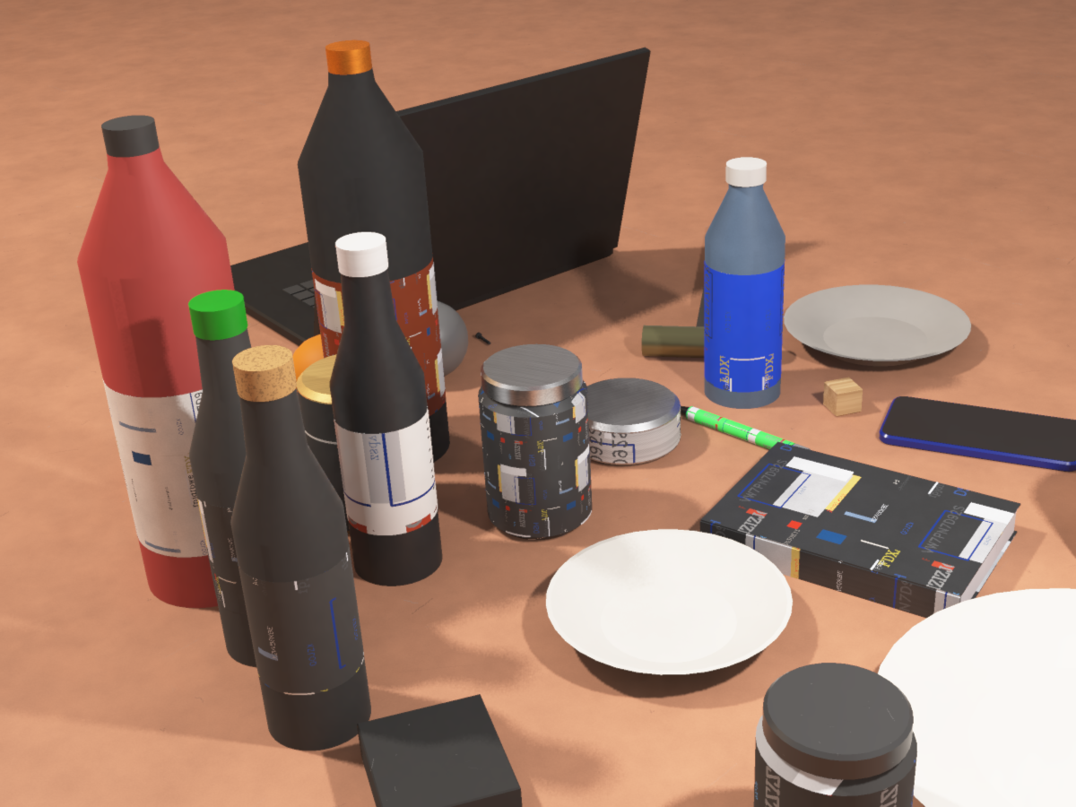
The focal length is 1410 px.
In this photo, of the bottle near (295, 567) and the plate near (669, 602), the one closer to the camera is the bottle.
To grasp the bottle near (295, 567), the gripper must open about 58 millimeters.
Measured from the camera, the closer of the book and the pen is the book.
